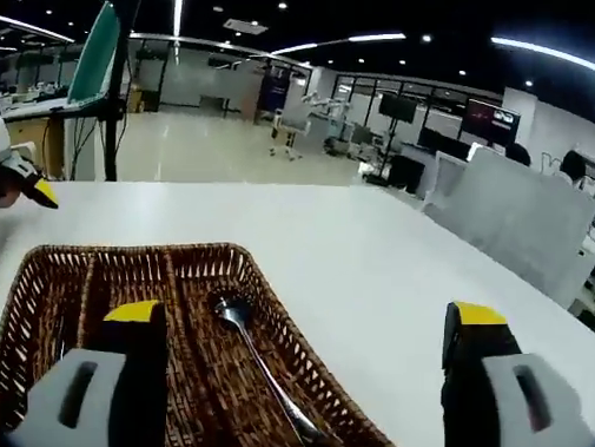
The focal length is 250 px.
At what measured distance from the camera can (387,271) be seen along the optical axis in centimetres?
36.9

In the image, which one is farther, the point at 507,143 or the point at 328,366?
the point at 507,143

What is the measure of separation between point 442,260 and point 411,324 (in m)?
0.22

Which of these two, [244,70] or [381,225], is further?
[244,70]

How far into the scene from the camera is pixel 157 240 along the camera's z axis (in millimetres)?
310

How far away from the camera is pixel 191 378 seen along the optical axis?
152mm

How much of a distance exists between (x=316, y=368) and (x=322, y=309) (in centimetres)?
12.4

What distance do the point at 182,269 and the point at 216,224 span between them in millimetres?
153

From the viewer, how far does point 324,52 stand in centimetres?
463.5

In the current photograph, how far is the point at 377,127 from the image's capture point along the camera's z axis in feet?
15.97

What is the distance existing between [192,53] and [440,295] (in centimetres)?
636.1

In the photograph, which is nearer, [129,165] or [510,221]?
[510,221]

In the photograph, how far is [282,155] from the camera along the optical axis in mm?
4122

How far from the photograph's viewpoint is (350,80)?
4894mm

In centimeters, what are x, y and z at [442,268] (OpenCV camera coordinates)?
(26.6, 9.0, 40.2)

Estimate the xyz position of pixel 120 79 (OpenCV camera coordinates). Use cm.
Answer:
(-49.2, -37.2, 46.7)

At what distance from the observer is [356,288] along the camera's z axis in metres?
0.32
